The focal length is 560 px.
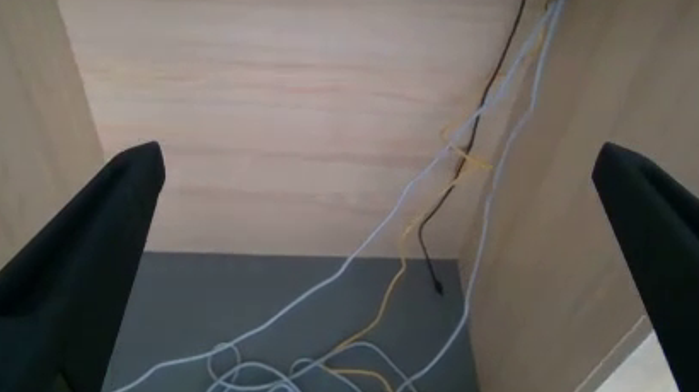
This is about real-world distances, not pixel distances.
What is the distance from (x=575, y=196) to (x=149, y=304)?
841 millimetres

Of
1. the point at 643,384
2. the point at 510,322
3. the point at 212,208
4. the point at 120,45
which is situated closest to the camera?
the point at 643,384

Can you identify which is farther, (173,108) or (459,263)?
(459,263)

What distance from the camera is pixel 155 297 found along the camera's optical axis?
47.07 inches

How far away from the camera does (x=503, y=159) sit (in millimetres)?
1029

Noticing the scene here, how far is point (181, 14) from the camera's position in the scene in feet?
2.807

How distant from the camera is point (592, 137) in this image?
74.9 cm

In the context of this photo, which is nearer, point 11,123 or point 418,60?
point 11,123

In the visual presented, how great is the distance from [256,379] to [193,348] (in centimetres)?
13.9

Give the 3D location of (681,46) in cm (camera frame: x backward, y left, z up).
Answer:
(-58.5, -33.3, 14.9)

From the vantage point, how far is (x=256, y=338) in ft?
3.809

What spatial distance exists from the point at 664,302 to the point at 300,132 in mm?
942

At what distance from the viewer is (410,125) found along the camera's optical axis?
1.023 m

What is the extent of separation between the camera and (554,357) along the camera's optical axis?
2.749 ft

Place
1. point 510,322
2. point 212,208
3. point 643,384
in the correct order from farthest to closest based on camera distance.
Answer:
point 212,208
point 510,322
point 643,384

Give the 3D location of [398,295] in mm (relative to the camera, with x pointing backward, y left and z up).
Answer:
(-1240, -107, -214)

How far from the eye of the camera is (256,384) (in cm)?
110.6

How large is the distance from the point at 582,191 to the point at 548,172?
9.8cm

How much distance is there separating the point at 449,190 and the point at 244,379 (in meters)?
0.532

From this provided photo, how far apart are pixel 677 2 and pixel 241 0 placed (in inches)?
21.91

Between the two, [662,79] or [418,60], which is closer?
[662,79]

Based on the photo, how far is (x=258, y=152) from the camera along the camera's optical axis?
106.1cm

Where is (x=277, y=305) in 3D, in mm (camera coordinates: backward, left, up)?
(-1204, 145, -229)
